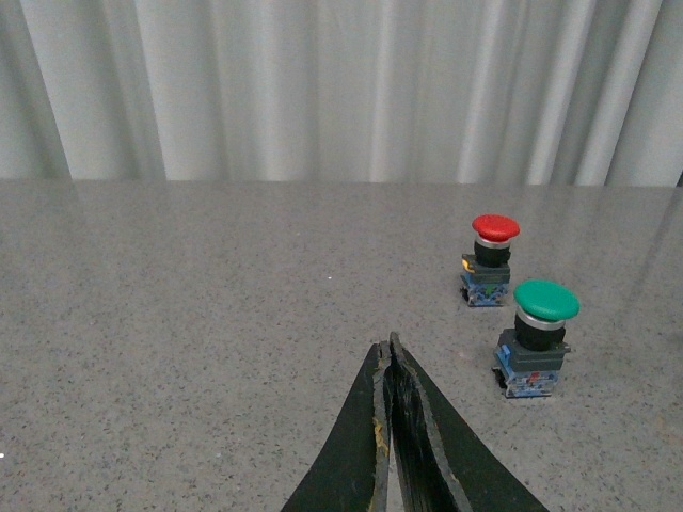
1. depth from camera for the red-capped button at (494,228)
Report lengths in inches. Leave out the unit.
13.8
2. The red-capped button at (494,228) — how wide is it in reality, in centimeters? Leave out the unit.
3.7
